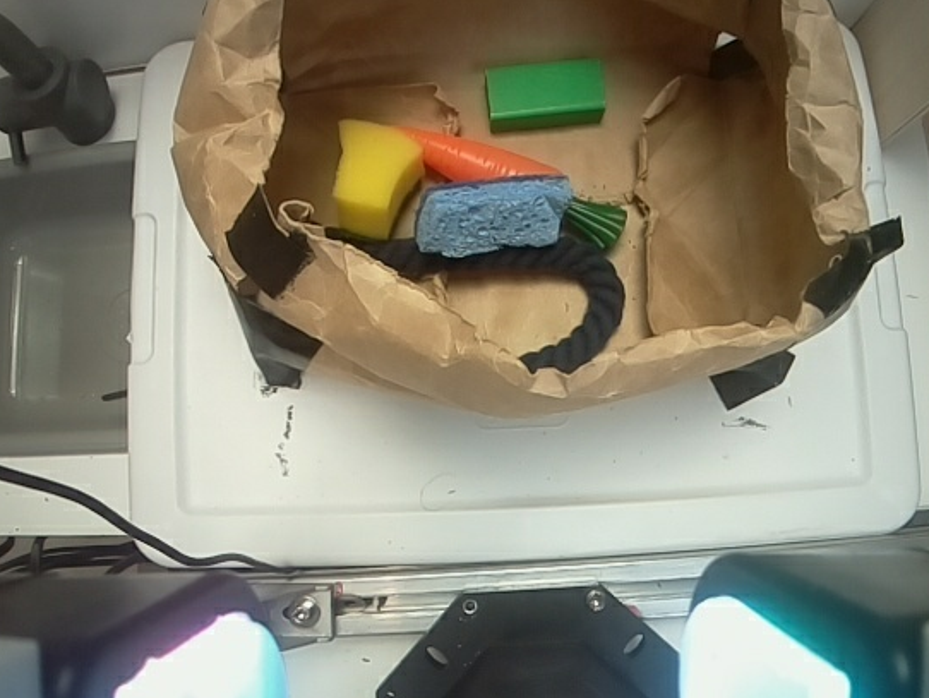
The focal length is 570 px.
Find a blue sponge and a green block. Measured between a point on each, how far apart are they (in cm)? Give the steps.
Blue sponge: at (472, 216), depth ≈ 25.4 cm
Green block: at (532, 96), depth ≈ 29.3 cm
Gap across the image ≈ 8.5 cm
Depth gap = 29.3 - 25.4 = 3.9 cm
Total distance = √(gap across the image² + depth gap²) = √(8.5² + 3.9²) = 9.4 cm
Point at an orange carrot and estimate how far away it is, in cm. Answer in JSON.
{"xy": [460, 160], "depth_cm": 28.1}
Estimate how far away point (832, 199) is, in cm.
18.8
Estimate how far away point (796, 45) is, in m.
0.192
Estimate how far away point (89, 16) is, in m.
0.288
